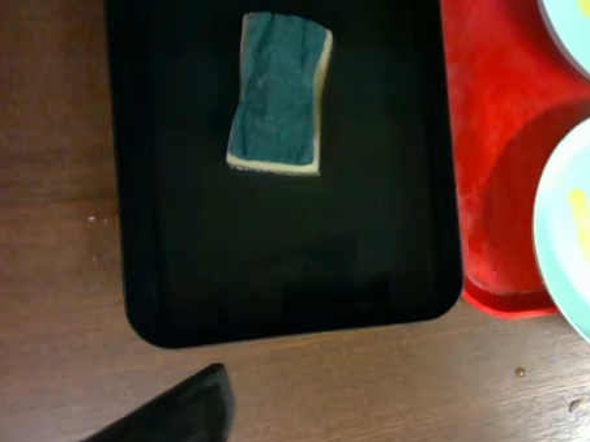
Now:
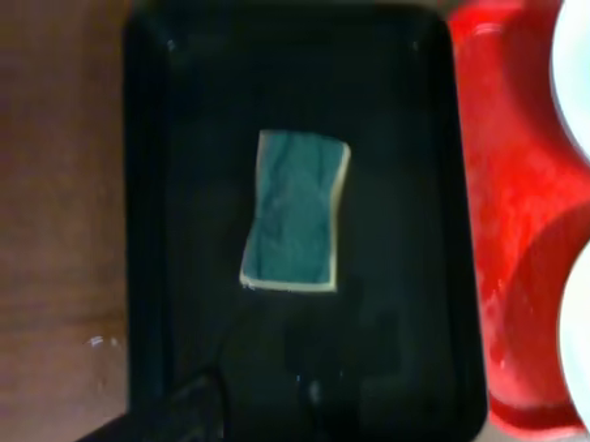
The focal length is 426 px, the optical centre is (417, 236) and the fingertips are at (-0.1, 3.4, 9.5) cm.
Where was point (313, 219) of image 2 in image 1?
[297, 101]
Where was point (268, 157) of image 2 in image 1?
[251, 37]
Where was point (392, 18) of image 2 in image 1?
out of view
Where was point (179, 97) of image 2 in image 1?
out of view
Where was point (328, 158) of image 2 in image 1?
[310, 41]
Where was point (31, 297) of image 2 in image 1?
[25, 176]
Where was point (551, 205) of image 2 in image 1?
[531, 103]
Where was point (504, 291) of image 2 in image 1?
[483, 184]
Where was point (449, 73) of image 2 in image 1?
out of view
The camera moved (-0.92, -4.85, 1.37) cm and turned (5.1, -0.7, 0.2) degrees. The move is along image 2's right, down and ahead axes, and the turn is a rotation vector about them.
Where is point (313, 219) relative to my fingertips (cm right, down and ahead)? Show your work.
Same point in image 1: (297, 101)
Lens distortion: small
Without the rotation = (297, 101) rotated by (-5.1, 0.7, -0.2) degrees = (305, 142)
Shift in y = 142 - 219 = -77 px
Pixels from centre = 142 - 236 = -94 px
Depth = (focal length * move down - pixels from centre * move ahead) / shift = (426 * (-4.85) - (-94) * 1.37) / (-77) = (-2066.1 - (-128.78)) / (-77) = -1937.32 / (-77) = 25.2 cm
Right of the camera = (x - centre x) * depth / focal length = (313 - 417) * 25.2 / 426 = -6.2 cm
Down from the camera = (y - centre y) * depth / focal length = (219 - 236) * 25.2 / 426 = -1.0 cm
From the fingertips = (right, down, depth) - fingertips = (-6.2, -1.0, 25.2) - (-0.1, 3.4, 9.5) = (-6.1, -4.4, 15.7) cm
Between the fingers? no
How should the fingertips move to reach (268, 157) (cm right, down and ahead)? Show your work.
Same point in image 1: (251, 37)
Lens distortion: small
Without the rotation = (251, 37) rotated by (-5.1, 0.7, -0.2) degrees = (262, 83)
Shift in y = 83 - 157 = -74 px
Pixels from centre = 83 - 236 = -153 px
Depth = (focal length * move down - pixels from centre * move ahead) / shift = (426 * (-4.85) - (-153) * 1.37) / (-74) = (-2066.1 - (-209.61)) / (-74) = -1856.49 / (-74) = 25.1 cm
Right of the camera = (x - centre x) * depth / focal length = (268 - 417) * 25.1 / 426 = -8.8 cm
Down from the camera = (y - centre y) * depth / focal length = (157 - 236) * 25.1 / 426 = -4.7 cm
From the fingertips = (right, down, depth) - fingertips = (-8.8, -4.7, 25.1) - (-0.1, 3.4, 9.5) = (-8.7, -8.1, 15.6) cm
Between the fingers? no
